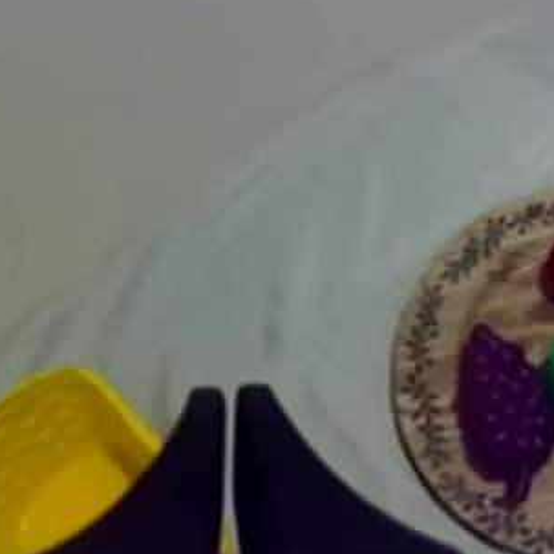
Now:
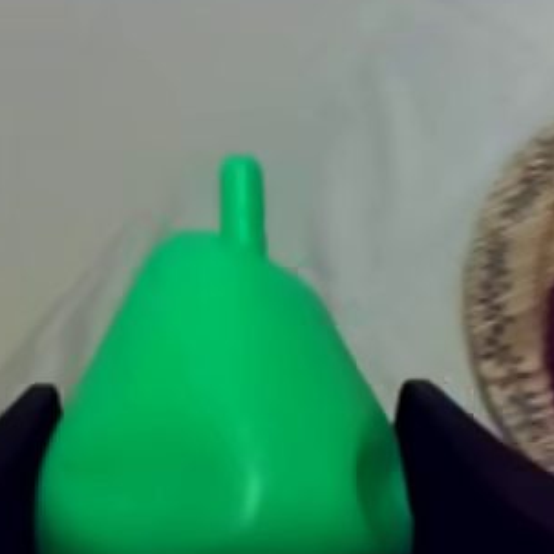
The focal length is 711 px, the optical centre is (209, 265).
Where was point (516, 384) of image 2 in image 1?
[427, 417]
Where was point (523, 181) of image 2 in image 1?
[465, 250]
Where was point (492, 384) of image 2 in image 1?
[406, 415]
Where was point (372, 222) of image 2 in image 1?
[329, 271]
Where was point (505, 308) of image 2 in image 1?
[428, 352]
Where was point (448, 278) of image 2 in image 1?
[386, 323]
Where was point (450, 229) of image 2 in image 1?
[395, 284]
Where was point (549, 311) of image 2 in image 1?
[463, 358]
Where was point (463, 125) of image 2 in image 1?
[424, 203]
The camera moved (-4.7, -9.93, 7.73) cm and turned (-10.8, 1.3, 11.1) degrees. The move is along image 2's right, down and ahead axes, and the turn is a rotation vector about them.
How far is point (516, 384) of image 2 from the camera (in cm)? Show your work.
Match in image 1: (427, 417)
Lens distortion: too large to triangulate
Depth by eye ≈ 45.6 cm
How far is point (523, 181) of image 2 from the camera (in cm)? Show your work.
Match in image 1: (465, 250)
Lens distortion: too large to triangulate
Depth by eye ≈ 49.8 cm
